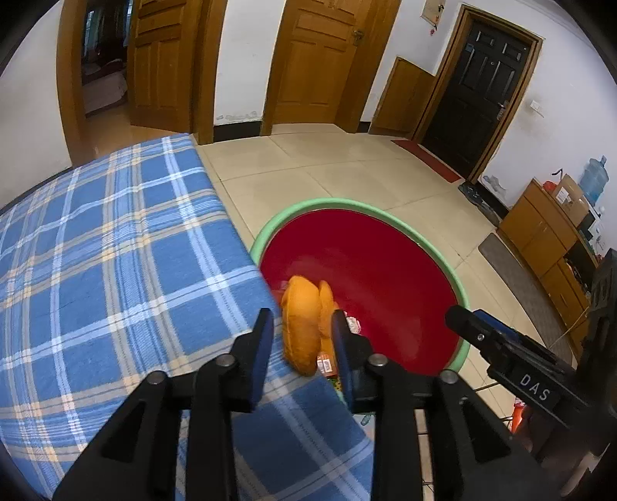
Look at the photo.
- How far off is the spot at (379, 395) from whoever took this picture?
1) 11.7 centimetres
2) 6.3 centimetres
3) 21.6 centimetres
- 2
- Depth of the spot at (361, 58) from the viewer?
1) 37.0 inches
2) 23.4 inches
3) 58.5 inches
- 3
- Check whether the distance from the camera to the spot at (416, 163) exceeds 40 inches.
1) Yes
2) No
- 1
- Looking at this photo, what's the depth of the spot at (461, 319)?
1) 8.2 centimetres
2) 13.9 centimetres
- 2
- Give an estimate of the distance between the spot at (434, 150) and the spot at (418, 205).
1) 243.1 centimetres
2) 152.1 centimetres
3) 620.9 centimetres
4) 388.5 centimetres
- 2
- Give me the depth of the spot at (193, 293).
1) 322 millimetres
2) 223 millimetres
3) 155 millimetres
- 3
